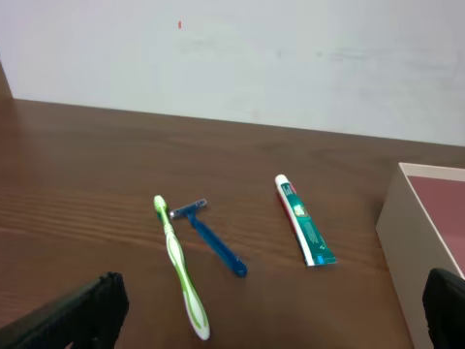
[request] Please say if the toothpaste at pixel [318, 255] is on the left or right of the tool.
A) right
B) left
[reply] A
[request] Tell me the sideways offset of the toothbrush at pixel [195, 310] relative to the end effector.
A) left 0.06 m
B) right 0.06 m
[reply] A
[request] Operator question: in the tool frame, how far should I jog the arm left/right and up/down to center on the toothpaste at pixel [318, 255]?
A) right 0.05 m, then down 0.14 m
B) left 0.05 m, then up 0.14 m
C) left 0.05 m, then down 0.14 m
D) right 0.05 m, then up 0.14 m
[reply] A
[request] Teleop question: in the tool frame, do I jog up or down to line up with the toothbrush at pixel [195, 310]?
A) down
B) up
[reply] A
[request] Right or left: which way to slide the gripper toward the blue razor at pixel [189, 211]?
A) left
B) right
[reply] A
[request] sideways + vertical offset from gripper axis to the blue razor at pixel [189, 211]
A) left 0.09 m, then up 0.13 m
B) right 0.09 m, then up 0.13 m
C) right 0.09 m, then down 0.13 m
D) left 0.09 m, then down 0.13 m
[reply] D
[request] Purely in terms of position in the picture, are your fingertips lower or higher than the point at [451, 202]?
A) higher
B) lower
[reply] B
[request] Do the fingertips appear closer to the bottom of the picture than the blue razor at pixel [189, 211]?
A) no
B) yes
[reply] B
